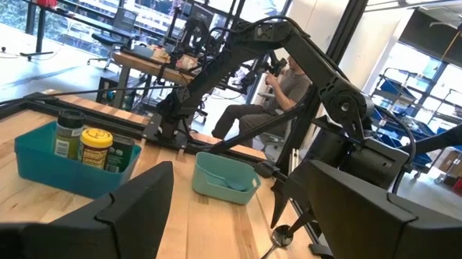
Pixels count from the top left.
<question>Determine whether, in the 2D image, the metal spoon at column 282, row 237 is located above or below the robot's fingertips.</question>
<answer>Below</answer>
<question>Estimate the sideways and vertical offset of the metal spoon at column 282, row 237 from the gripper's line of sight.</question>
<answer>Right: 4.4 in and down: 12.5 in</answer>
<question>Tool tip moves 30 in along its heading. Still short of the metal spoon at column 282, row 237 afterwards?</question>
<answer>No</answer>
